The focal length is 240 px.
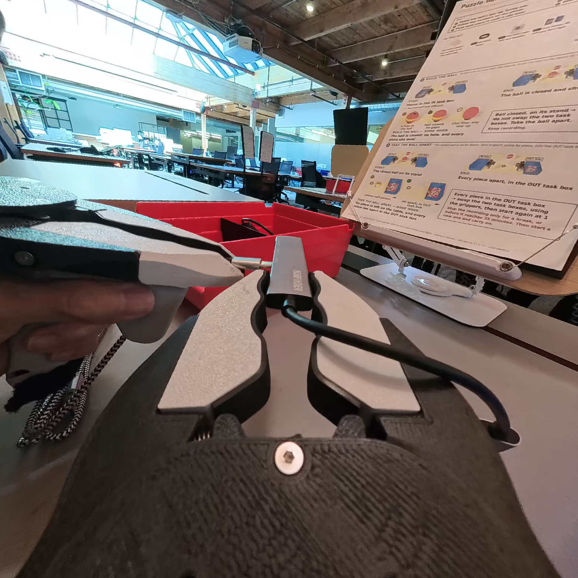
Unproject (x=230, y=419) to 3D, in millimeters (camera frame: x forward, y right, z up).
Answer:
(60, -14, -32)

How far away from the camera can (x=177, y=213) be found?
396 millimetres

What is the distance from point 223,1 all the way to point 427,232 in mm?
6264

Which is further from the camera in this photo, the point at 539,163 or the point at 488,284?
the point at 488,284

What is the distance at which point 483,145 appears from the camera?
33.7cm

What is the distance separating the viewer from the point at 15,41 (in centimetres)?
438.5

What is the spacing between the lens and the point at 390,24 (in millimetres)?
4428

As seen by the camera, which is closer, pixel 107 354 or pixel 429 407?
pixel 429 407

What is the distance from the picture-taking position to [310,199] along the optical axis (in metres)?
2.288

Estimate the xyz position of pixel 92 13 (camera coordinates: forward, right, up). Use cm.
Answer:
(447.4, -363.0, 507.4)

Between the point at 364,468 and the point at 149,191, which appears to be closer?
the point at 364,468

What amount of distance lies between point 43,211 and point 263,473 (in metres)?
0.152

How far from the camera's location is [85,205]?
0.481 ft

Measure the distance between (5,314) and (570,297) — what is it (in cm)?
194.8

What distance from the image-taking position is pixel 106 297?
0.113 metres

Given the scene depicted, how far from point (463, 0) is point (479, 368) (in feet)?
2.033

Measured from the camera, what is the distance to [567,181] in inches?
11.01

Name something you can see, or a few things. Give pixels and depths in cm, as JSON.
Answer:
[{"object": "hub", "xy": [289, 265], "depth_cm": 14.1}]
